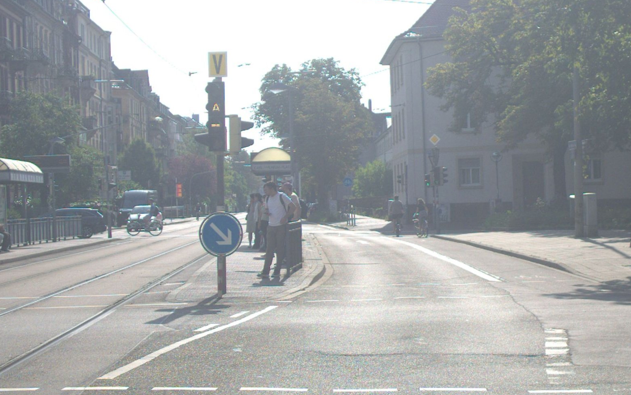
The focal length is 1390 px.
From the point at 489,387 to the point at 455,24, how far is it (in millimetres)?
66572

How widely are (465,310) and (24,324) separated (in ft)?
18.5

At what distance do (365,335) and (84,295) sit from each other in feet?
28.1

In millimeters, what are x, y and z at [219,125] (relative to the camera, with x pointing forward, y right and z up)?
(21512, -1478, 1104)

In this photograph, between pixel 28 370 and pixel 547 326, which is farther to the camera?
pixel 547 326

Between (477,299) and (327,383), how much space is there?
9.76m

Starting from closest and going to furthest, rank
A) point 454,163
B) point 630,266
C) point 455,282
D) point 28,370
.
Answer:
point 28,370, point 455,282, point 630,266, point 454,163

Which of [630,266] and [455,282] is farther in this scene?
[630,266]

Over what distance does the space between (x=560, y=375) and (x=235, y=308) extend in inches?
331

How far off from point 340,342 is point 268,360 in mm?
1827

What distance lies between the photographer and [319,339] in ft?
48.5

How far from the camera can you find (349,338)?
15080 mm

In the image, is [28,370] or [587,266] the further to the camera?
[587,266]

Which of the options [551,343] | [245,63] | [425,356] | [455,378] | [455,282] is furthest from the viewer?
[455,282]

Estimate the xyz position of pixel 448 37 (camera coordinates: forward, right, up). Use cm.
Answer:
(7608, 729, 870)

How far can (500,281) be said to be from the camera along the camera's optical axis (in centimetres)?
2550

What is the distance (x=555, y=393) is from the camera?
420 inches

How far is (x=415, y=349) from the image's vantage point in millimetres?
13608

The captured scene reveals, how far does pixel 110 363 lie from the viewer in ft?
42.0

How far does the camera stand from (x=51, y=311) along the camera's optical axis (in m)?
19.6

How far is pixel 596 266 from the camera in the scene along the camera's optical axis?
2894 centimetres

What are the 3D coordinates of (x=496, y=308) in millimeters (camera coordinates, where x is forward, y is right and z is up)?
(18973, 2484, -1506)

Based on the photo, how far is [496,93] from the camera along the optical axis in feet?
222
